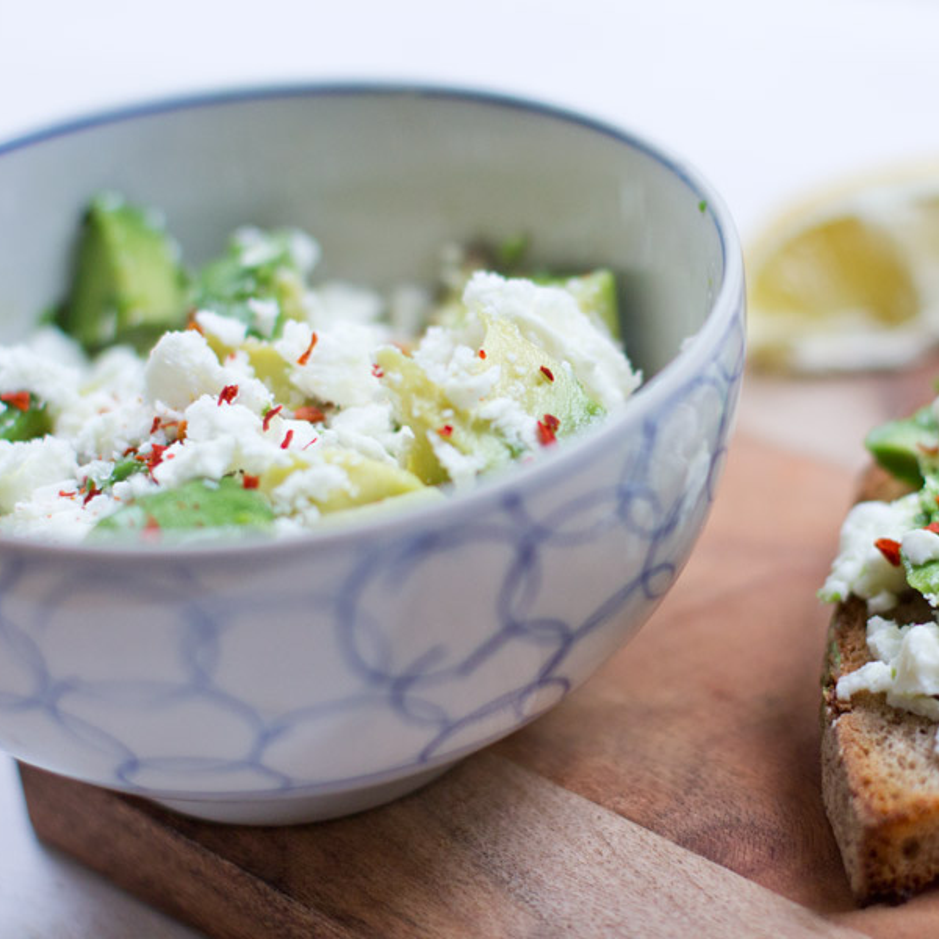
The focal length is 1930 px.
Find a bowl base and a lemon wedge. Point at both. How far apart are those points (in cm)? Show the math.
Bowl base: pixel (302, 803), depth: about 25.8 cm
Lemon wedge: pixel (917, 260), depth: about 39.1 cm
Difference across the image: about 13.4 cm
Depth difference = 39.1 - 25.8 = 13.3 cm
Straight-line distance = sqrt(difference across the image^2 + depth difference^2) = sqrt(13.4^2 + 13.3^2) = 18.9 cm
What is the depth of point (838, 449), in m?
0.353
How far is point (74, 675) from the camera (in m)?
0.225
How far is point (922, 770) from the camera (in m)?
0.261
